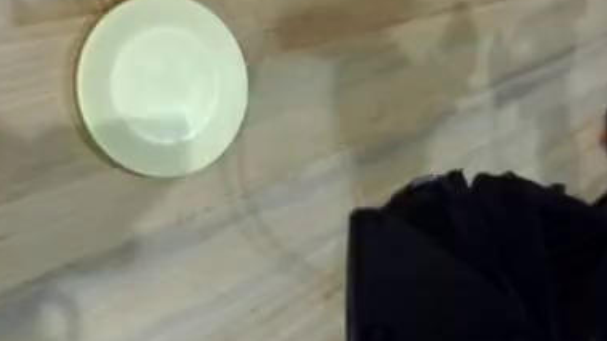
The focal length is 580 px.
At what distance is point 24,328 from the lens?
338mm

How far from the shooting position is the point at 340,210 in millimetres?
491

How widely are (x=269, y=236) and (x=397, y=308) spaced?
316 mm

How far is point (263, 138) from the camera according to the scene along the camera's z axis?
1.419 ft

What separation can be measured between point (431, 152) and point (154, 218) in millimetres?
291

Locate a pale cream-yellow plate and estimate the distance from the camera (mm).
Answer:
(162, 85), 373 mm

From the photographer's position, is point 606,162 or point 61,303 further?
point 606,162

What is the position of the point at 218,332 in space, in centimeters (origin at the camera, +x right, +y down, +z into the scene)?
(-6.0, 11.4, 42.4)

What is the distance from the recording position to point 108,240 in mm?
365

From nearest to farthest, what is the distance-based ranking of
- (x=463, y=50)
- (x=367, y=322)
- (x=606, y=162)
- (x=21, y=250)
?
(x=367, y=322), (x=21, y=250), (x=463, y=50), (x=606, y=162)

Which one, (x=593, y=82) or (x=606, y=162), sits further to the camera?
(x=606, y=162)

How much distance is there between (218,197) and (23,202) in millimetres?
125

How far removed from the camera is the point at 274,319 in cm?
45.8

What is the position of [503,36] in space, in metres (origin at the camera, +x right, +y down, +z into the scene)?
(0.221, -0.149, 0.627)

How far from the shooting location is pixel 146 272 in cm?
38.3

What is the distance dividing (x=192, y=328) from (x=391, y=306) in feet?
0.994

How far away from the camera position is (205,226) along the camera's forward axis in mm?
409

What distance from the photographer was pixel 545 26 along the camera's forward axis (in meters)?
0.685
